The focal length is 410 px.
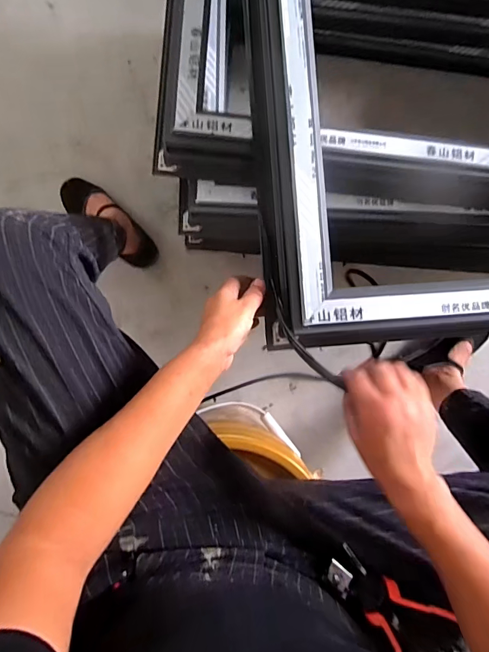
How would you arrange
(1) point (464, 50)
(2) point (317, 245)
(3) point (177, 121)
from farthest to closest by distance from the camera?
(1) point (464, 50) > (3) point (177, 121) > (2) point (317, 245)

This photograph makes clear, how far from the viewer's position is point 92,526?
348 mm

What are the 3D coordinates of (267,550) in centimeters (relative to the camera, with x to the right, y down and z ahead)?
(2.2, 21.5, 41.0)

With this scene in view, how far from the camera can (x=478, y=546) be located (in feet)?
1.272

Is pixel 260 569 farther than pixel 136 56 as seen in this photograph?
No

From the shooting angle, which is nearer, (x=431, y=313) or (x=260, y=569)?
(x=260, y=569)

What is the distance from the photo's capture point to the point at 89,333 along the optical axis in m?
0.437

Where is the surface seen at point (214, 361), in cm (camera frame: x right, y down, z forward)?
(-3.0, 3.5, 42.2)

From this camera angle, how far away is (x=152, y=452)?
1.292ft

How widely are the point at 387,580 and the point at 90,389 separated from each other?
359 mm

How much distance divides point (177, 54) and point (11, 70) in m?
0.560

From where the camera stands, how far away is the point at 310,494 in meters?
0.495

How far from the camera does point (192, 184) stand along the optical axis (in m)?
0.620

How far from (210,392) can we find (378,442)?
55.3 cm

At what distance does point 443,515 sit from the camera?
1.282 feet

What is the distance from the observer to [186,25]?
0.526 m

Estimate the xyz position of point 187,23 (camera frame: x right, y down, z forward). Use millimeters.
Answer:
(-76, -401, 527)

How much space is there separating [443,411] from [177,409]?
1.896 feet

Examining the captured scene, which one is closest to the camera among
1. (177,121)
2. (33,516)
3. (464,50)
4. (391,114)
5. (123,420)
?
(33,516)

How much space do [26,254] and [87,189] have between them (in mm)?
516

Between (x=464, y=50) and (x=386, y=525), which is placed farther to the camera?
(x=464, y=50)

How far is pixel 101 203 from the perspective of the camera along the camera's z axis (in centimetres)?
84.9

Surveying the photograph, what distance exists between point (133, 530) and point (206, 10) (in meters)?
0.635
